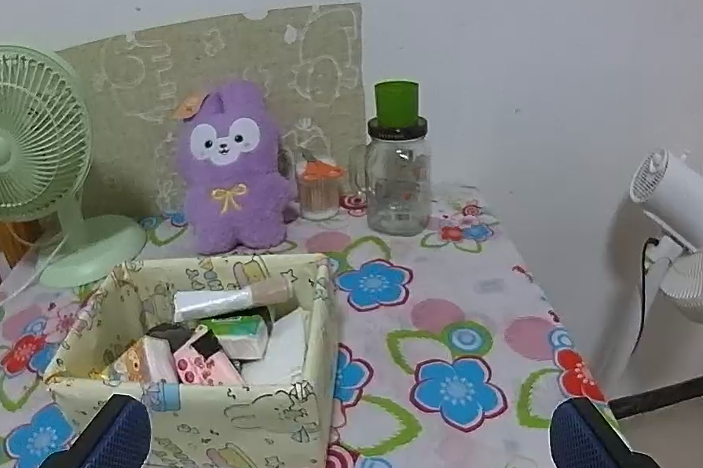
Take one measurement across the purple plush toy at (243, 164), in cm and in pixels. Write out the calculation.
Actual size ≈ 12.4 cm
Edge pixels: (183, 177), (277, 158)
Size in pixels = √((277 - 183)² + (177 - 158)²) = 96 px
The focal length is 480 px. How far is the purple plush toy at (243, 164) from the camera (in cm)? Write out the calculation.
Distance = focal length · actual size / size in pixels = 480 · 12.4 / 96 = 62.0 cm
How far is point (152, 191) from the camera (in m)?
0.703
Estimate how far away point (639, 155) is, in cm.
72.1
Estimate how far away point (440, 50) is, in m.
0.624
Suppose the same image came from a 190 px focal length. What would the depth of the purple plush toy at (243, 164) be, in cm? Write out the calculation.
Distance = focal length · actual size / size in pixels = 190 · 12.4 / 96 = 24.5 cm
